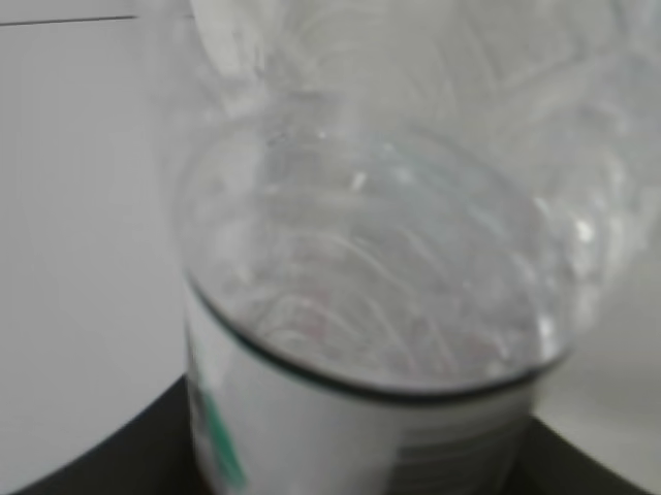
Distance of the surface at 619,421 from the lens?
8.1 in
